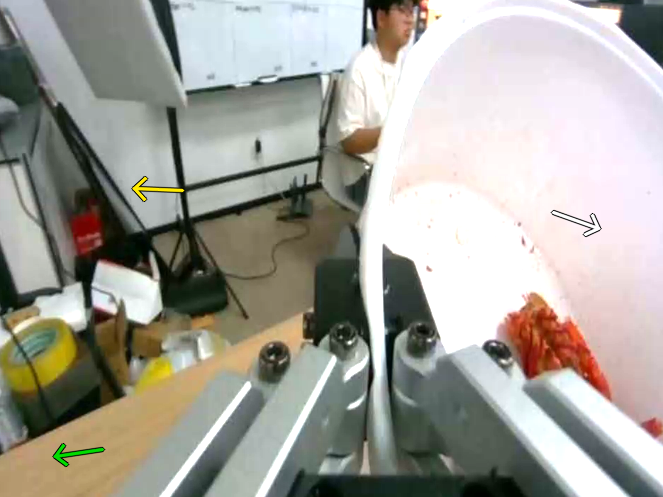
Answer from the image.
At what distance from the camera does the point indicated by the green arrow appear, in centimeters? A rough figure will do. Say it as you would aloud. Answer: forty-eight centimetres
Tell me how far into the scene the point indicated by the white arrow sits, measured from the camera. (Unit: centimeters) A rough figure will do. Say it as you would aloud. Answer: twenty-two centimetres
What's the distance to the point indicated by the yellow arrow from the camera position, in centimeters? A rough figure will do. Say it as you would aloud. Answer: two hundred fifty-nine centimetres
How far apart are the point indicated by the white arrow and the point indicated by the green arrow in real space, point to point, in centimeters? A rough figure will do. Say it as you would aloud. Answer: sixty-six centimetres
